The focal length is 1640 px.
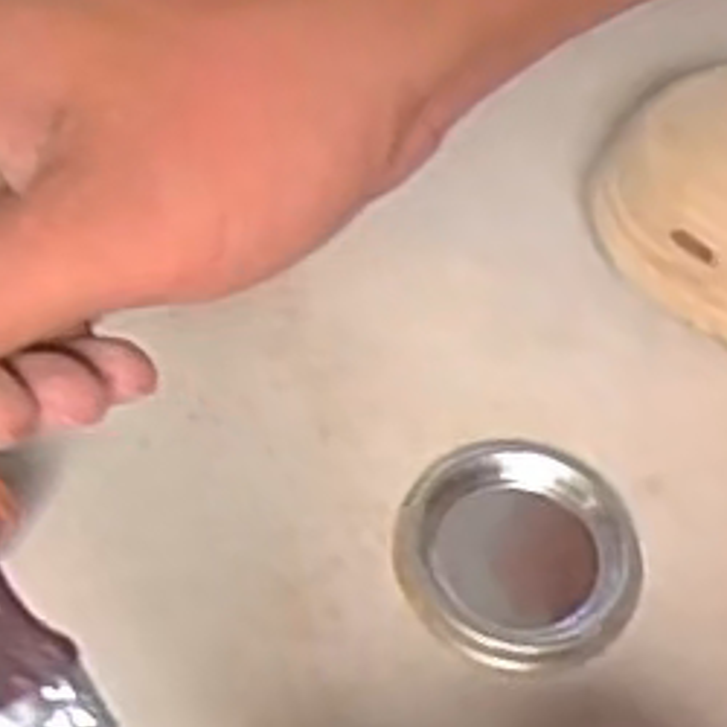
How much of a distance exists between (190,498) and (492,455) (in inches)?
3.92

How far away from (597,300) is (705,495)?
0.086m

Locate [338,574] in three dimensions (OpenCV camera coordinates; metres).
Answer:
(-0.008, 0.067, 0.523)

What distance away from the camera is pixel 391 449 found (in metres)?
0.551

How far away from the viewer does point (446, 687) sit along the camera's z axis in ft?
1.645

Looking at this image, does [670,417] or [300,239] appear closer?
[300,239]

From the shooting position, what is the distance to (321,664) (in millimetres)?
503

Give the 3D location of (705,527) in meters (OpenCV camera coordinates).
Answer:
(0.111, 0.054, 0.536)

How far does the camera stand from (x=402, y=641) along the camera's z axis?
513 mm

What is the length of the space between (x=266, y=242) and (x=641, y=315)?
33.1 centimetres

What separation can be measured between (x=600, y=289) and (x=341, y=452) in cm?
11.7

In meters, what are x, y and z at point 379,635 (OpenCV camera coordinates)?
(0.005, 0.085, 0.513)

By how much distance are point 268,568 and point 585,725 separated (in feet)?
0.359

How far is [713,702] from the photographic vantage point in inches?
19.71

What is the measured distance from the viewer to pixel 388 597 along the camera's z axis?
521mm

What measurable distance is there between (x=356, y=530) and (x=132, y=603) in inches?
3.08

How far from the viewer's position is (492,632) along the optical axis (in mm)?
498

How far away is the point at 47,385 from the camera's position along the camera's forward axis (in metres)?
0.299

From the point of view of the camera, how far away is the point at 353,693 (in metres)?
0.497
